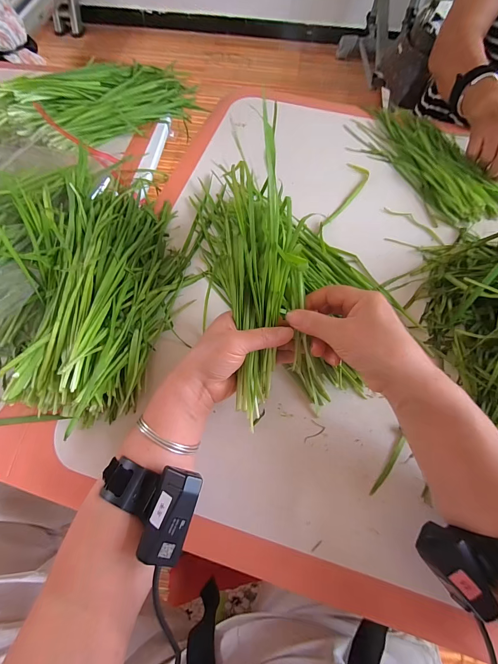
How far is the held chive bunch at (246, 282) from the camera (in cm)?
31.1
